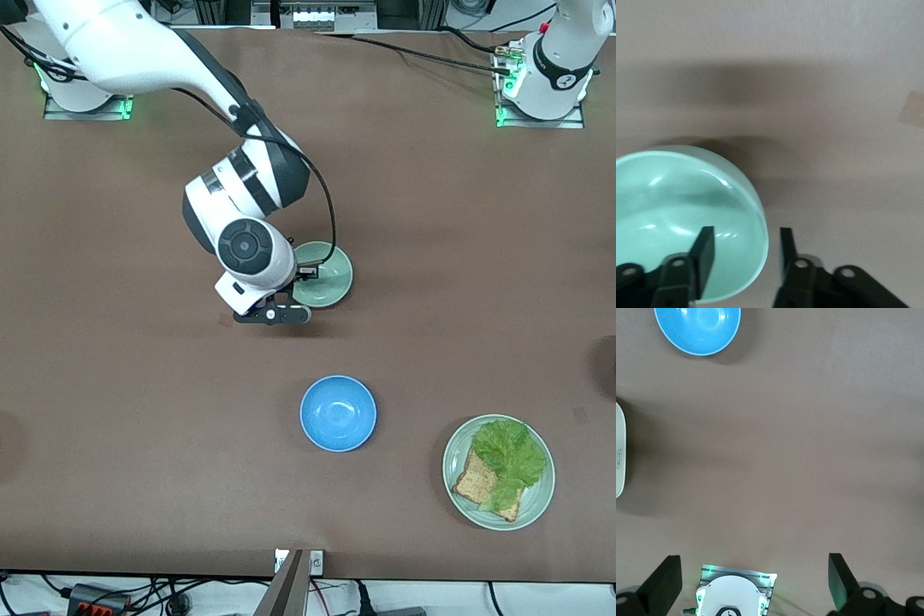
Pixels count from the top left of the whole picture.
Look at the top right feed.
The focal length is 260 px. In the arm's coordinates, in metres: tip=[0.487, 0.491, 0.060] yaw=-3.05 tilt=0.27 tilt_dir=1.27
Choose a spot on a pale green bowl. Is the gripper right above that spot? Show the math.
Pale green bowl: at (662, 212)
Spot straight below the gripper: (759, 189)
Offset right in the picture ≈ -0.083 m
Offset up in the picture ≈ -0.018 m
Picture right, in the arm's axes = (cos(yaw), sin(yaw)) = (cos(-3.05), sin(-3.05)) = (-0.996, -0.091)
Picture up, in the arm's axes = (-sin(yaw), cos(yaw)) = (0.091, -0.996)
Move = offset right × picture right + offset up × picture up = -0.083 × (-0.996, -0.091) + (-0.018) × (0.091, -0.996) = (0.081, 0.025) m
Target = tip + move = (0.487, 0.491) + (0.081, 0.025) = (0.568, 0.516) m
Length of the move = √(0.081² + 0.025²) = 0.085 m
Lined up (within 0.02 m)? 0.085 ≥ 0.02, so no
